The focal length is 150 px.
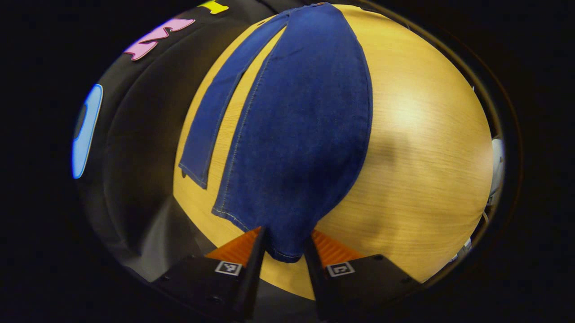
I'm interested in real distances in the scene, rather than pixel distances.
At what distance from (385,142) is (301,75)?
14.2 centimetres

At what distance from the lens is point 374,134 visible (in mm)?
112

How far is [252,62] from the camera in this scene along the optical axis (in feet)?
0.770

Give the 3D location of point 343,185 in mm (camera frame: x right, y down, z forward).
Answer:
(51, 21, 122)

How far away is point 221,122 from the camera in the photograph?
250 mm

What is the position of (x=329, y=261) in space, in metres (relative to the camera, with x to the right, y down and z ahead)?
(0.026, 0.068, 0.066)

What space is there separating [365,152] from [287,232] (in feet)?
0.393

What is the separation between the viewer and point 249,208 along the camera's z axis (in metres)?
0.174

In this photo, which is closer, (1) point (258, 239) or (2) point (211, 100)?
(1) point (258, 239)

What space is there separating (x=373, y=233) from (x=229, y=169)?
0.206m

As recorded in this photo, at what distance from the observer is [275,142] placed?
16.7cm

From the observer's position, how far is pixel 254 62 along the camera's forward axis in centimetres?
22.9

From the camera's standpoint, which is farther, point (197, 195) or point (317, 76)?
point (197, 195)

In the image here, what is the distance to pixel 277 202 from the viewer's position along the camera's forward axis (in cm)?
15.4

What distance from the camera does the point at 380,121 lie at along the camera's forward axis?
0.109m

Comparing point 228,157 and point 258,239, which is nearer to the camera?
point 258,239

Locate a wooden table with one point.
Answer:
(426, 157)

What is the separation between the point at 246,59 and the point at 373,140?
1.104 ft
